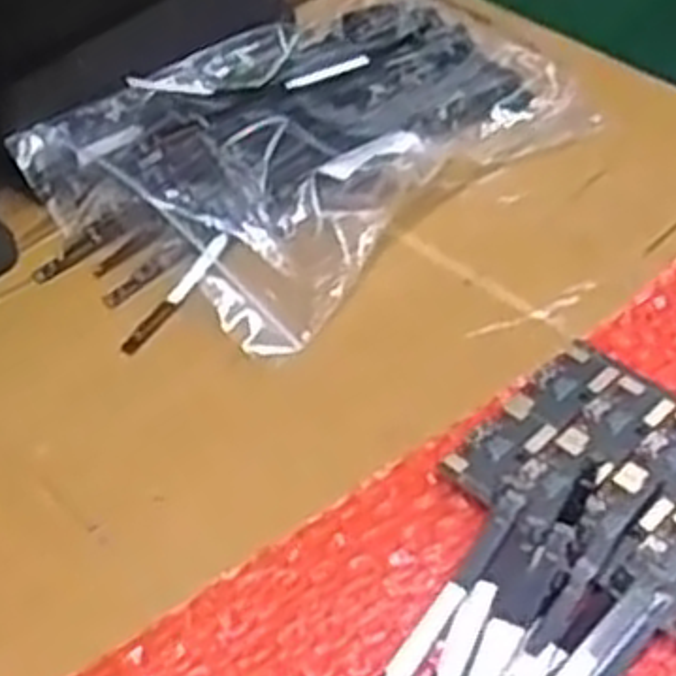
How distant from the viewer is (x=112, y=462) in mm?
447

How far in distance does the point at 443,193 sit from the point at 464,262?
0.042 metres

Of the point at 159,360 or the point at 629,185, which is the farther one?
the point at 629,185

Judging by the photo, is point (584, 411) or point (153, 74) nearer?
point (584, 411)

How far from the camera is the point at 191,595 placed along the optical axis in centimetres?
41.1

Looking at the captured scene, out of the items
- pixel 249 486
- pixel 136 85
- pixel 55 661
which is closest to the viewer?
pixel 55 661

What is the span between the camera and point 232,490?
44.1 cm

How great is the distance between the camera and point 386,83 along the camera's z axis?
55.4 centimetres

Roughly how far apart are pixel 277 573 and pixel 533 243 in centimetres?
18.4

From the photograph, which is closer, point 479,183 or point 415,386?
point 415,386

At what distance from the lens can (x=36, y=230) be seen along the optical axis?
0.519 m

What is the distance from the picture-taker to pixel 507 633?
39.4 cm

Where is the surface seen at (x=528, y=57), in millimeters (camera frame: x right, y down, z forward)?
(86, -127, 587)

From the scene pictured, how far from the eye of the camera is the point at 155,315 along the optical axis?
0.493 metres

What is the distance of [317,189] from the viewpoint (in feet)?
1.684

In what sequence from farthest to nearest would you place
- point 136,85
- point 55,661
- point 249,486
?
1. point 136,85
2. point 249,486
3. point 55,661

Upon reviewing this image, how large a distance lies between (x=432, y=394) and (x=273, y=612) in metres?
0.105

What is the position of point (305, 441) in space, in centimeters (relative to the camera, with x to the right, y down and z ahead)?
(-1.2, 3.6, 45.7)

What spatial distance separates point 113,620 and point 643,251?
253mm

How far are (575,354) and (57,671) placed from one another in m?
0.210

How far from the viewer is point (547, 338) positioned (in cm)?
48.5

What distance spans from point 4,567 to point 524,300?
21.5 centimetres

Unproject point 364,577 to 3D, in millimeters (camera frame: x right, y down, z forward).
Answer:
(8, 74, 413)
